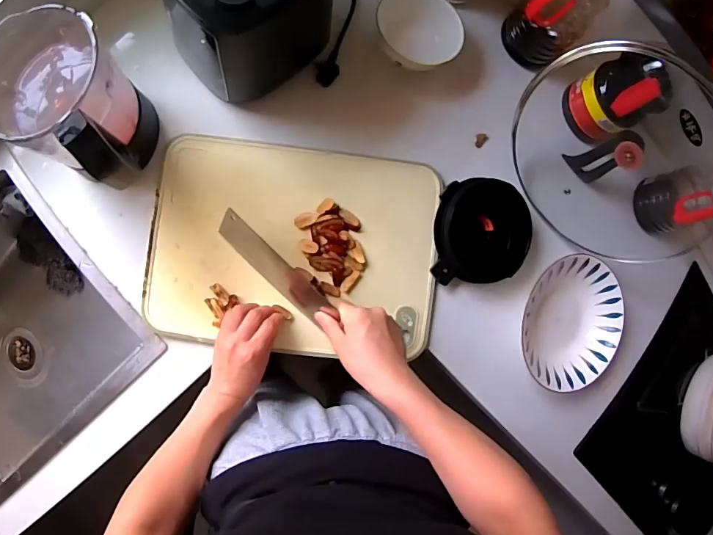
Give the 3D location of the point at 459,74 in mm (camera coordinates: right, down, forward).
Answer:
(167, -289, 639)

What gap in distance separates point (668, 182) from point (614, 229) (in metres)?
0.13

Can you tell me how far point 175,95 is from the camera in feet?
1.88

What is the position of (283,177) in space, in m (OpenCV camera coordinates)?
(-0.096, -0.119, 0.585)

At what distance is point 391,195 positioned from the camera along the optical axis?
610mm

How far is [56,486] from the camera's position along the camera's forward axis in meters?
0.55

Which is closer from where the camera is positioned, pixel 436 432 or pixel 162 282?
pixel 436 432

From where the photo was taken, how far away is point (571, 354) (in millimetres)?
644

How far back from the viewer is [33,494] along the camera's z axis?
1.760 ft

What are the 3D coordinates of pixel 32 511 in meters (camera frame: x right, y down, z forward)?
(-0.511, 0.442, 0.534)

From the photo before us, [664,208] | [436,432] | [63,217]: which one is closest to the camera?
[436,432]

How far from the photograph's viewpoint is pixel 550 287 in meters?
0.64

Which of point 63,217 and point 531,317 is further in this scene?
point 531,317

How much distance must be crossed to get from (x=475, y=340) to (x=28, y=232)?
2.612ft

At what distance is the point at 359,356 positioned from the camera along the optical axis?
0.48 meters

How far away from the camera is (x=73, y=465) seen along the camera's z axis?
1.809ft

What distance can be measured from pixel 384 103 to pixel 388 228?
0.584 ft

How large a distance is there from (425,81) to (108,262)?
52.6 cm

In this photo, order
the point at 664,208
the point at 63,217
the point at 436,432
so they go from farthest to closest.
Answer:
the point at 664,208 > the point at 63,217 > the point at 436,432

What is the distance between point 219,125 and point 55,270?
0.44m

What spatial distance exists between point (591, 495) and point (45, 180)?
1.04 meters

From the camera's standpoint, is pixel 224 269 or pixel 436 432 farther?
pixel 224 269

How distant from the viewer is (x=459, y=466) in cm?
41.2
